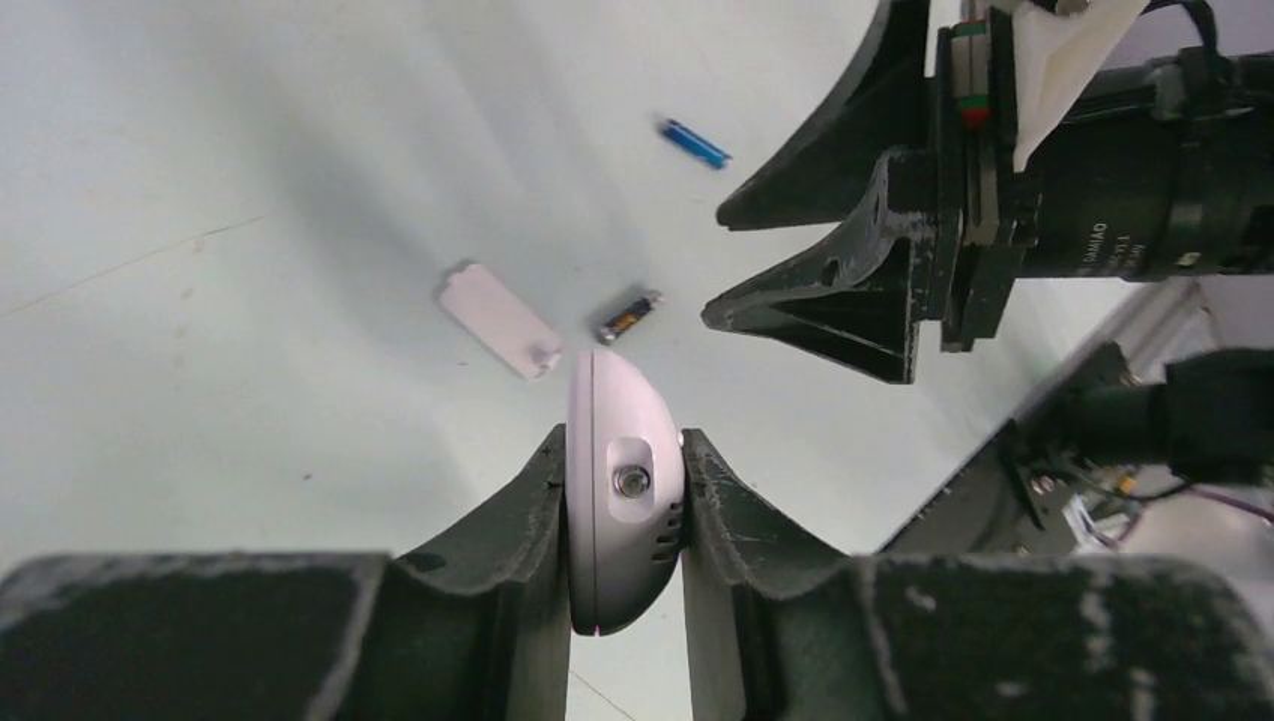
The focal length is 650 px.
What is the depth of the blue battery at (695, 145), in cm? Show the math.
Real span ≈ 4.5 cm
Edges: (661, 123), (726, 164)
Span in the image = √((726 − 661)² + (164 − 123)²) = 77 px
Distance = focal length × real span / span in the image = 650 × 4.5 / 77 = 38.0 cm
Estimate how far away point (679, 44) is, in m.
0.386
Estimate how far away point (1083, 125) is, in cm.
16.2
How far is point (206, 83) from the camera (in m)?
0.263
